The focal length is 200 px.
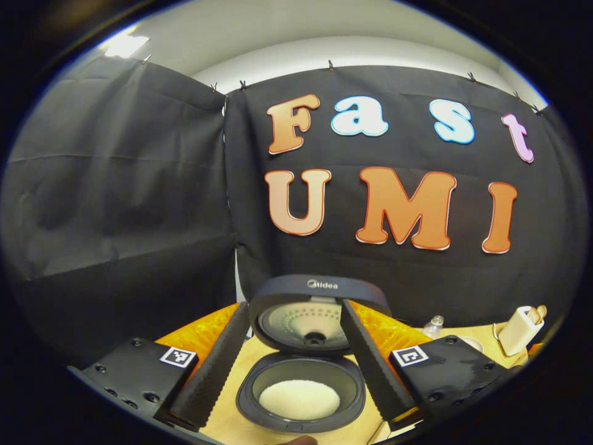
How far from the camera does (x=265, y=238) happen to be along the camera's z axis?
1.09 m

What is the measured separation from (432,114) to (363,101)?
0.31 m

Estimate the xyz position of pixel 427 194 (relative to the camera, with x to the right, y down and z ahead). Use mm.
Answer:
(478, -113, 596)

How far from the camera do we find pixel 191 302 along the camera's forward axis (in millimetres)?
812

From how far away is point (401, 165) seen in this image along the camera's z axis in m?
0.64

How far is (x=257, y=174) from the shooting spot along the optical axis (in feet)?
3.51

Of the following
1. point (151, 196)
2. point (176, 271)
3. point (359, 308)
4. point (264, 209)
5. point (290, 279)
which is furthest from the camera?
point (264, 209)

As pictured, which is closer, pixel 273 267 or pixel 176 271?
pixel 176 271

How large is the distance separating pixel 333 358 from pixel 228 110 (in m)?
1.47

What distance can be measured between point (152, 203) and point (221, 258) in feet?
1.69

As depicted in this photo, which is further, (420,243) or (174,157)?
(174,157)

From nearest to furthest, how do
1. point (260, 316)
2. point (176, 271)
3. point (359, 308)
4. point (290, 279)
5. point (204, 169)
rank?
point (359, 308), point (290, 279), point (260, 316), point (176, 271), point (204, 169)

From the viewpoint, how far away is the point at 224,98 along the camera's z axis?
1.05 metres

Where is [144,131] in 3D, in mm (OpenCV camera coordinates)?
(-631, -438, 556)

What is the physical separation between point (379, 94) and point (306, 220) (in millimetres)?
747

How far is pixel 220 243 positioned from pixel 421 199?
0.96m

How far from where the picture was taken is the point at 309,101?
2.670ft

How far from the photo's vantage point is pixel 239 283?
117.7cm

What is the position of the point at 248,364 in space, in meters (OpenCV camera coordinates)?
(-0.145, 0.505, 0.452)

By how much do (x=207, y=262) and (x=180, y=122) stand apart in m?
0.84

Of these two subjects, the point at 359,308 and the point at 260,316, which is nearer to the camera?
the point at 359,308

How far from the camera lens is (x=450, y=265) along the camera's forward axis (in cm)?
56.9

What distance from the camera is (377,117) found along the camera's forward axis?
2.171 ft
